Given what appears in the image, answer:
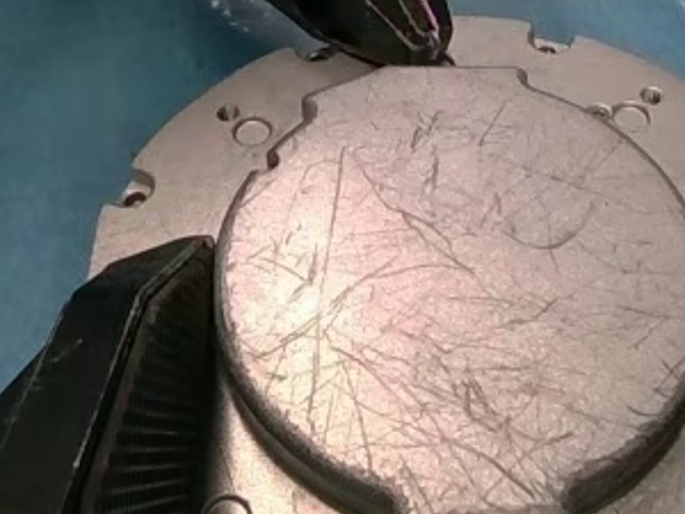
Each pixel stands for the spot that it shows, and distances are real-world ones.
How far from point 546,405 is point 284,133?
0.159ft

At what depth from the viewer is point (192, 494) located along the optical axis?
0.089 m

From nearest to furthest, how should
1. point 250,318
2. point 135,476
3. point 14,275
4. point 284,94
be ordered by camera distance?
point 135,476 → point 250,318 → point 284,94 → point 14,275

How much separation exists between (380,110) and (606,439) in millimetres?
46

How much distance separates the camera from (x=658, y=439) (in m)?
0.086

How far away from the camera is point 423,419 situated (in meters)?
0.086

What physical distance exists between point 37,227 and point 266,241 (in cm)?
7.6

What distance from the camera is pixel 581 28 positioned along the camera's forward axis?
0.175 m

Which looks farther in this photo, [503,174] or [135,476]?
[503,174]

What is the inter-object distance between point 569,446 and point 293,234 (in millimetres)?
36

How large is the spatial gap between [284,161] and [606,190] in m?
0.037

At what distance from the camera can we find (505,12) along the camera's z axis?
17.8cm

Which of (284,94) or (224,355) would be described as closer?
(224,355)

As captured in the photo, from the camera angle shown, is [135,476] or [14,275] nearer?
[135,476]

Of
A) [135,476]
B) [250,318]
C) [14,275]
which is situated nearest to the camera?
[135,476]

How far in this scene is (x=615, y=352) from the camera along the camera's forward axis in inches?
3.51

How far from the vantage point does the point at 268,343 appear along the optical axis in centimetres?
9.0

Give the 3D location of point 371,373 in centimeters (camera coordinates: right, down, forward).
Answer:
(0.3, 1.1, 8.9)

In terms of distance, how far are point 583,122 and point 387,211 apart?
0.087 ft

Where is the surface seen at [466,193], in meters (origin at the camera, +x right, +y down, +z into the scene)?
(0.014, -0.007, 0.100)

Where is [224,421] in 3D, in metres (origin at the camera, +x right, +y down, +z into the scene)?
(-0.012, 0.017, 0.093)

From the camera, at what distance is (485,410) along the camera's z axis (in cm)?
8.6

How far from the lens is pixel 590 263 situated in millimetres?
94
